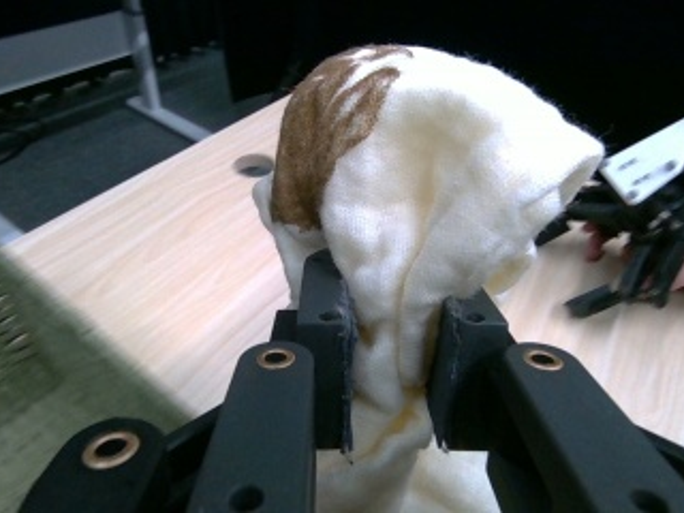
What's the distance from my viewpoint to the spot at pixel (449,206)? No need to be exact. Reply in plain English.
From where the picture was taken, the spot at pixel (449,206) is about 0.08 meters away.
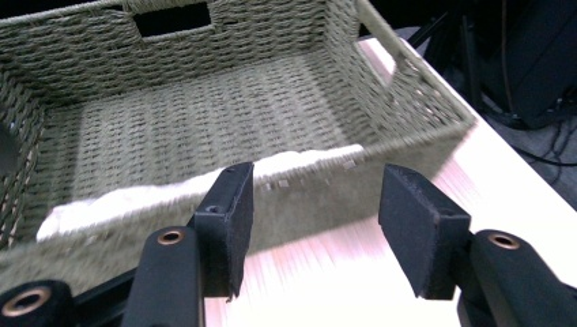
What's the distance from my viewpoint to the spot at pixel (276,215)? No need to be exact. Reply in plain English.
From where the picture was taken, the spot at pixel (276,215) is about 0.22 meters away.
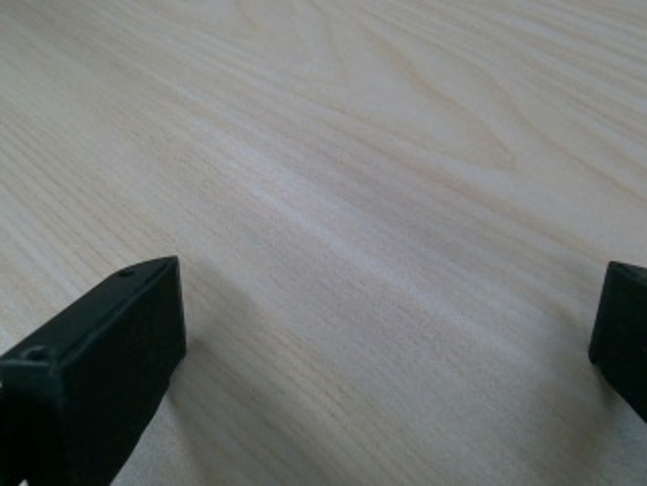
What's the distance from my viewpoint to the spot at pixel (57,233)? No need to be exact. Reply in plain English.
From where the picture was taken, the spot at pixel (57,233) is about 0.12 meters away.
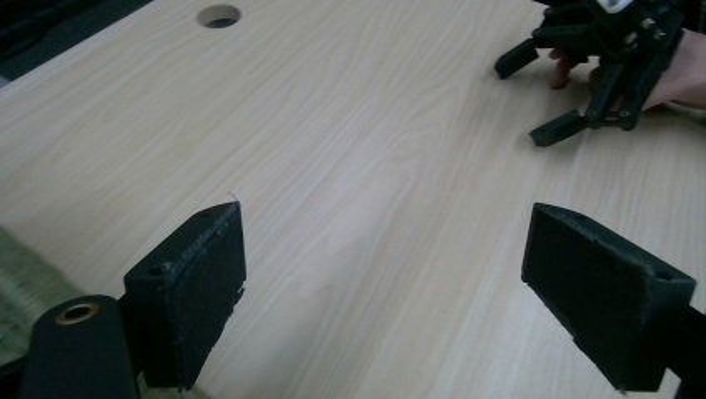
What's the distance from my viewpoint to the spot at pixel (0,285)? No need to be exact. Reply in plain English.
From where the picture was taken, the spot at pixel (0,285) is about 0.23 meters away.
